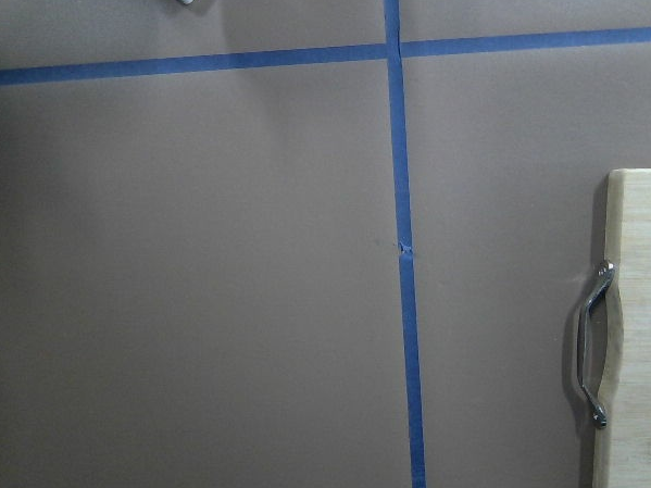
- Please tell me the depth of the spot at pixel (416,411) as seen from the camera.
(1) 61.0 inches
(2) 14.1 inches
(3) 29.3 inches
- (2)
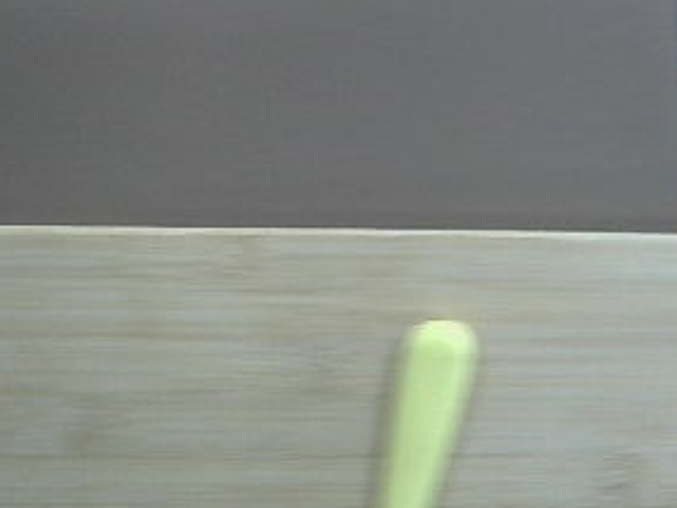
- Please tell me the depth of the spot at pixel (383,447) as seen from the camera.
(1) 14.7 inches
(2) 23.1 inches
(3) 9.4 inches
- (1)
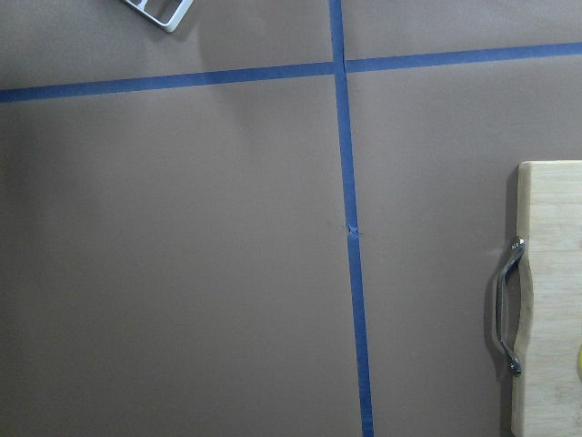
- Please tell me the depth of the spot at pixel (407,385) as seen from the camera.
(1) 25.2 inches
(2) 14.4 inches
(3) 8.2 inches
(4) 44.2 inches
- (2)
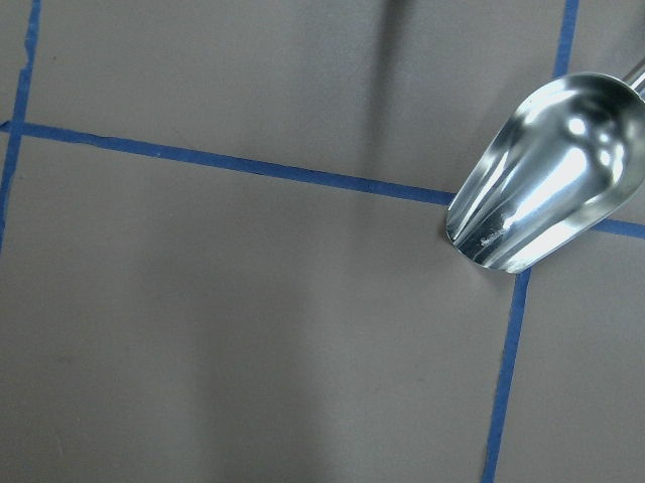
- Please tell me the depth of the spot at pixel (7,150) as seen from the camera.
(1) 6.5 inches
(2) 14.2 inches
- (2)
